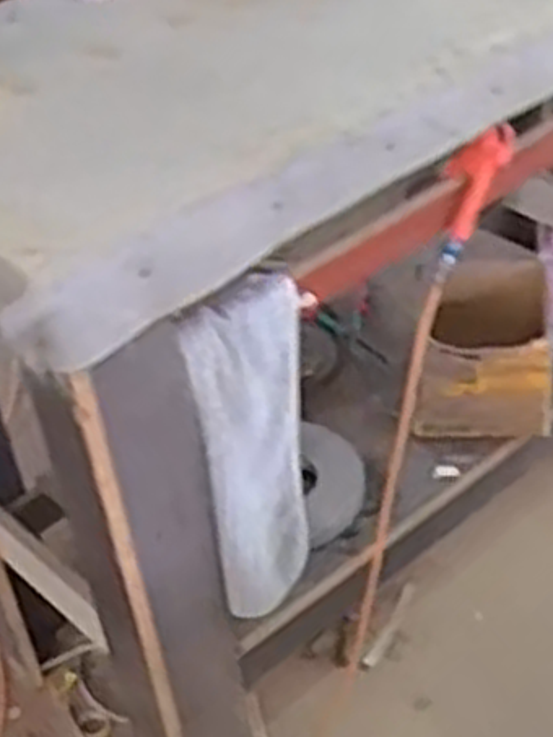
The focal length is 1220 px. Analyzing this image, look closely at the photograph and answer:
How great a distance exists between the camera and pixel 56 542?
186.1cm

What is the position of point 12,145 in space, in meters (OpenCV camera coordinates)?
(-0.261, -0.219, 1.225)

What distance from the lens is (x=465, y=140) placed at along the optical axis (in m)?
1.332

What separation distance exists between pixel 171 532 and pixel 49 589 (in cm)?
36.6

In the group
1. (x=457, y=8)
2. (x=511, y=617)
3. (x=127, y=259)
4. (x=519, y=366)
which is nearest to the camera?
(x=127, y=259)

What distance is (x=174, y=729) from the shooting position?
146.2 cm

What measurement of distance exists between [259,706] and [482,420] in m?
0.532

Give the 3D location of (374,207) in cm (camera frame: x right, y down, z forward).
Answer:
(10.5, -17.0, 130.3)

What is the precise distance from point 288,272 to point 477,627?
895 mm

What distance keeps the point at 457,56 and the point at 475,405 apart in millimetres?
559

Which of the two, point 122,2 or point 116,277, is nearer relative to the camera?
point 116,277

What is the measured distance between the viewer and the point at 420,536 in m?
1.677

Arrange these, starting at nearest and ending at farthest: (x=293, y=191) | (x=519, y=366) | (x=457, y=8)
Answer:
(x=293, y=191) < (x=457, y=8) < (x=519, y=366)

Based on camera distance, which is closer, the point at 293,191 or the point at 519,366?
the point at 293,191

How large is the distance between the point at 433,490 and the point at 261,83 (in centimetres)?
68.3

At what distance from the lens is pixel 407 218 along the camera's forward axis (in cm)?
135.5

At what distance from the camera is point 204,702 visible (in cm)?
164.3

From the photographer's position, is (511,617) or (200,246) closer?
(200,246)

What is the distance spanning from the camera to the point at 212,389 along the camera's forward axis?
1.259 m

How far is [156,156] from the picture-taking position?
1.138m

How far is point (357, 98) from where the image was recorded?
4.137 ft

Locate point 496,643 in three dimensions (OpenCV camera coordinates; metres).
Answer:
(0.350, 0.436, 1.903)

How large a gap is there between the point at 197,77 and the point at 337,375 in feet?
2.268
